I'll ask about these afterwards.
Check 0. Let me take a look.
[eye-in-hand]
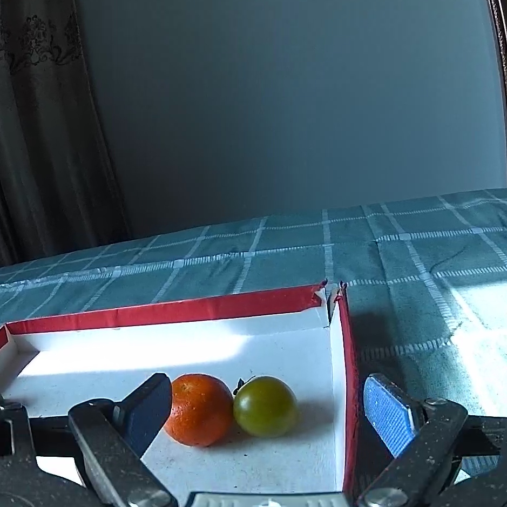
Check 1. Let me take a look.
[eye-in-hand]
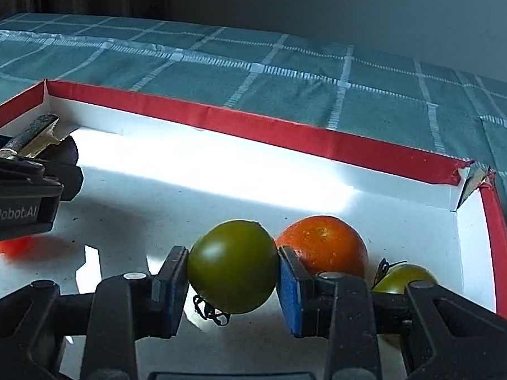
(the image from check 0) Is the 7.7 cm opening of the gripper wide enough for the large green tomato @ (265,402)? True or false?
true
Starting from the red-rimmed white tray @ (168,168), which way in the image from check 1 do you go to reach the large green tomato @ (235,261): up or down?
down
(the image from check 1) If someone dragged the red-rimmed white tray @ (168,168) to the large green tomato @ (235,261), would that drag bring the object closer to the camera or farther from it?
closer
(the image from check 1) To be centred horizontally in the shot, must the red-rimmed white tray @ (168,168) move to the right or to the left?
right
